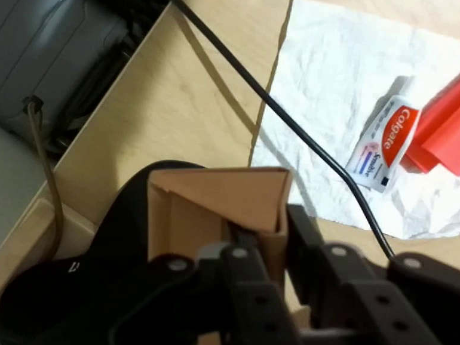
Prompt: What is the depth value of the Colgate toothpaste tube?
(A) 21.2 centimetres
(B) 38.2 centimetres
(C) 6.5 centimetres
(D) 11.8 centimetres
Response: B

